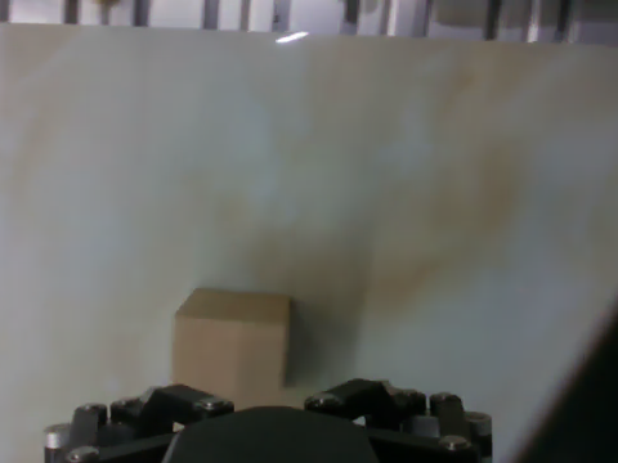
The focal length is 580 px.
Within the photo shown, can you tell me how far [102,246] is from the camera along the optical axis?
339mm

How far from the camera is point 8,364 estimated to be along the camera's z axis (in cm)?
34.5

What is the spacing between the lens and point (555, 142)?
1.119 ft

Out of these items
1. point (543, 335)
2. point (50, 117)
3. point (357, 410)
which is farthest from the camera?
point (543, 335)

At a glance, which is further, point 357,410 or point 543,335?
point 543,335

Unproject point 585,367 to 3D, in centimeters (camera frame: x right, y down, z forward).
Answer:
(16.5, 8.1, 36.0)

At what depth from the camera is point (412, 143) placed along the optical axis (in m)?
0.338

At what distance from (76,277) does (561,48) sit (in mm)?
309

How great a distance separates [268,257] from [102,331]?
0.109m

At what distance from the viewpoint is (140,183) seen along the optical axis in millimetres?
335

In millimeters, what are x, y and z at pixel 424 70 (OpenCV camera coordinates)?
(65, -92, 333)

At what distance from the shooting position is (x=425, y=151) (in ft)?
1.112

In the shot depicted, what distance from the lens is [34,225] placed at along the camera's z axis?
1.101 feet

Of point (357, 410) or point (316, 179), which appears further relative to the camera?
point (316, 179)

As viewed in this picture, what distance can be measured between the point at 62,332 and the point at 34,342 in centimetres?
1.8

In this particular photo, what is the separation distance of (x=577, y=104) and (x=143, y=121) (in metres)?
0.247

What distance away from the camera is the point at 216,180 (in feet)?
1.105

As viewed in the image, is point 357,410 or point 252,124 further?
point 252,124

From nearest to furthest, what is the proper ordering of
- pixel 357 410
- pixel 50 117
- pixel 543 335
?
pixel 357 410, pixel 50 117, pixel 543 335

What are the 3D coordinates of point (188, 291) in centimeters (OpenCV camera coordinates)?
(-7.2, 3.6, 34.4)

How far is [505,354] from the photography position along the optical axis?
1.170 feet

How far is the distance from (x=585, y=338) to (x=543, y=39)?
176 mm

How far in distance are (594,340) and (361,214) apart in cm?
15.8
